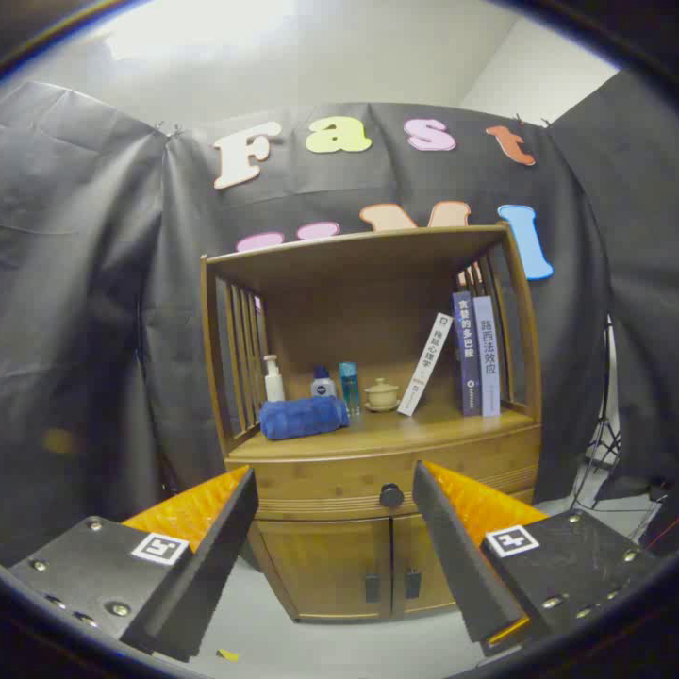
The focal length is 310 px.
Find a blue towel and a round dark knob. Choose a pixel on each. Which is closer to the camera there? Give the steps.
Blue towel: pixel (309, 416), depth ≈ 57.4 cm
Round dark knob: pixel (389, 496), depth ≈ 43.6 cm
Depths: 43.6 < 57.4
Closer to the camera: round dark knob
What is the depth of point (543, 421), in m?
0.877
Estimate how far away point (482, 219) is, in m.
0.854
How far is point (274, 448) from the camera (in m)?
0.501
